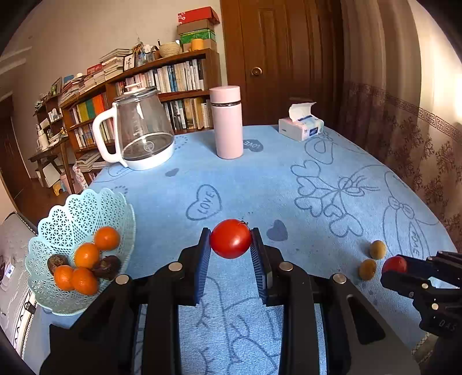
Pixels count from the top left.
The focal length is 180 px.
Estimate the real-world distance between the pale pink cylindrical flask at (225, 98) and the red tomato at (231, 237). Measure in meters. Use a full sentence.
The direct distance between the pale pink cylindrical flask at (225, 98) and the red tomato at (231, 237) works out to 0.297 meters.
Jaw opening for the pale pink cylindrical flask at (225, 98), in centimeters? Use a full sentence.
The width across the pale pink cylindrical flask at (225, 98) works out to 6.2 centimeters.
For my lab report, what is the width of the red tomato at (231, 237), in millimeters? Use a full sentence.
The width across the red tomato at (231, 237) works out to 27 millimeters.
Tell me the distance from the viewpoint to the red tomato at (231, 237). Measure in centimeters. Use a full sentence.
The red tomato at (231, 237) is at a depth of 10.7 centimeters.
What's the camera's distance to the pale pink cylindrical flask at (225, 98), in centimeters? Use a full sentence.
The camera is separated from the pale pink cylindrical flask at (225, 98) by 31.8 centimeters.
